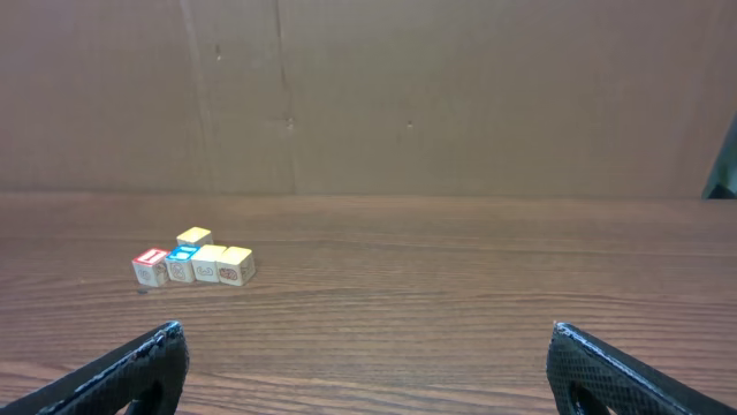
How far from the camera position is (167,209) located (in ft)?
1.997

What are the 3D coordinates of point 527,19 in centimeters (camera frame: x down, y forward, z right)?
(-25.7, 50.9, 22.3)

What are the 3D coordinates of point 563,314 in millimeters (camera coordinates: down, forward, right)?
(106, 364, 195)

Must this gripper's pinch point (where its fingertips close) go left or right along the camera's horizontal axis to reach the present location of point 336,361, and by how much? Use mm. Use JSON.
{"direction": "left", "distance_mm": 24}

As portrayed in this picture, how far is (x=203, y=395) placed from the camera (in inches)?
11.51

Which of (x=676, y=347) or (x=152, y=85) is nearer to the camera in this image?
(x=676, y=347)

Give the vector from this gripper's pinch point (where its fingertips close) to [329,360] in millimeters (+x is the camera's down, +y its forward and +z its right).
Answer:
(98, 227, -30)

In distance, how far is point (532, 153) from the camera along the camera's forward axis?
1.930 feet

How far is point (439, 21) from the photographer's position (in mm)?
519

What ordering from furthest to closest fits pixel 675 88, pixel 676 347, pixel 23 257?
pixel 675 88, pixel 23 257, pixel 676 347

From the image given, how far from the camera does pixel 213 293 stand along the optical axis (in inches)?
16.09

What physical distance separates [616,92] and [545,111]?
0.101 metres

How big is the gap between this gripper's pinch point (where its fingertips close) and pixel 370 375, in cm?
23.7

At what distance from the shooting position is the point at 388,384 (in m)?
0.299

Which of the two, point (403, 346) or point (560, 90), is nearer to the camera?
point (403, 346)

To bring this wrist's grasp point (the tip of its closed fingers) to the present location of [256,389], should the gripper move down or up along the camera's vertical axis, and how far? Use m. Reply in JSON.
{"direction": "down", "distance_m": 0.112}

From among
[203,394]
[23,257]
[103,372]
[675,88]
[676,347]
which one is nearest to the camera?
[103,372]

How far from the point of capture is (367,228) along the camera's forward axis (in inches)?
21.00

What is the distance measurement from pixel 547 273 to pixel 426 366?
20.0 cm

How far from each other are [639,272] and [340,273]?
13.44 inches

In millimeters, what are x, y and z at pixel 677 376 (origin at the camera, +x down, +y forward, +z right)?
(136, 297, 251)

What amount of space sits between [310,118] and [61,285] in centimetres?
38.8

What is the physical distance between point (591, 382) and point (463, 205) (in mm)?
528

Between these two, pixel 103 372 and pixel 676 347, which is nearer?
pixel 103 372

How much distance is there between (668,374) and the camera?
0.982 ft

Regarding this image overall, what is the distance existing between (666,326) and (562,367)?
355mm

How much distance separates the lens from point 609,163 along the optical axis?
1.924 ft
